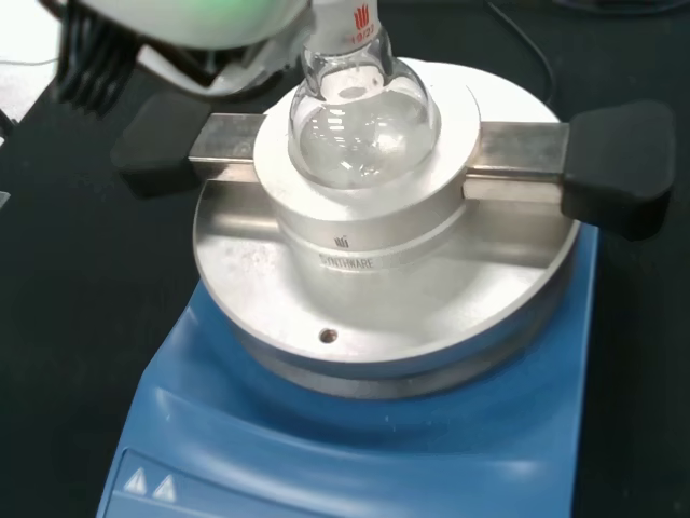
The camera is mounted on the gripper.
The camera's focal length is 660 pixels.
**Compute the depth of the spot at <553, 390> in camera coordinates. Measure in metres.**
0.233 m.

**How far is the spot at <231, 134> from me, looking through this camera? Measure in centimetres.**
25.2 cm.

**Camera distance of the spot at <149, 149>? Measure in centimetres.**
25.5 cm.

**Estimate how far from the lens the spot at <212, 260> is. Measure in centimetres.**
24.8 cm.

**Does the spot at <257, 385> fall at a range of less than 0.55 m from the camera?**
Yes.

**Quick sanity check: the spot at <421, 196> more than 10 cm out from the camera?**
Yes.

